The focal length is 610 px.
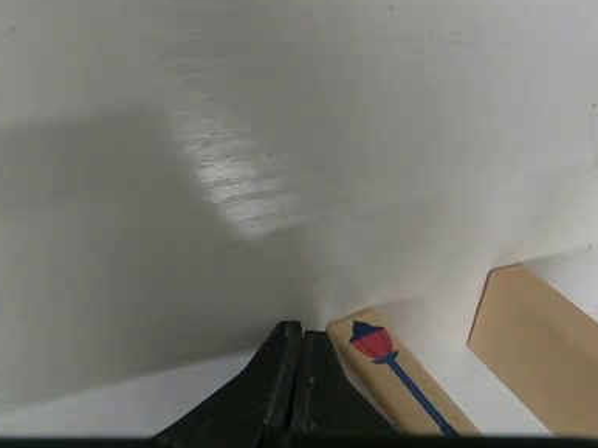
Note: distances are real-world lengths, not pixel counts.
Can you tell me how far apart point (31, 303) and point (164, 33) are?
2.20 inches

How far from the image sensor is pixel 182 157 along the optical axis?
0.379 feet

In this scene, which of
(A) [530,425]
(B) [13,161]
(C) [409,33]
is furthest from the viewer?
(A) [530,425]

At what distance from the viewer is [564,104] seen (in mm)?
153

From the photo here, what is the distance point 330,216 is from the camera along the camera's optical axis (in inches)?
5.42

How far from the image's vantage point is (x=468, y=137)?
5.68 inches

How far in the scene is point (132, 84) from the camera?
4.15 inches

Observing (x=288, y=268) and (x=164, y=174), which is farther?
(x=288, y=268)

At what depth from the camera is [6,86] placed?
9.7cm

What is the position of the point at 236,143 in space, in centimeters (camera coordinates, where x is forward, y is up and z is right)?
(11.9, 1.5, -1.2)

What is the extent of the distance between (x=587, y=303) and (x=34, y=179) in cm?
18.1

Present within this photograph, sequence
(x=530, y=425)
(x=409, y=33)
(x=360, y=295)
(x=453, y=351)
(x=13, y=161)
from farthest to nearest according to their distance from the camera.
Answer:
1. (x=530, y=425)
2. (x=453, y=351)
3. (x=360, y=295)
4. (x=409, y=33)
5. (x=13, y=161)

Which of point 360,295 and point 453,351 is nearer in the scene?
point 360,295

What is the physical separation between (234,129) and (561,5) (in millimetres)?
80

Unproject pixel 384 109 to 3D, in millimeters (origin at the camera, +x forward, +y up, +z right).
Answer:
(130, 24, 18)

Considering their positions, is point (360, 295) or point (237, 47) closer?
point (237, 47)

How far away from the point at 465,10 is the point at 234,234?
0.218 ft

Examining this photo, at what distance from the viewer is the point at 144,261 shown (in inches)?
4.83

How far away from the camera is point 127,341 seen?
13.0cm

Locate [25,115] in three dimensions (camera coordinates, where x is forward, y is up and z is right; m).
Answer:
(0.101, 0.017, -0.044)

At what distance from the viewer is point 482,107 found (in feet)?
0.465

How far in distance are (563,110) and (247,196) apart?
0.086 metres

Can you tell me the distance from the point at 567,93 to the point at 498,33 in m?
0.031
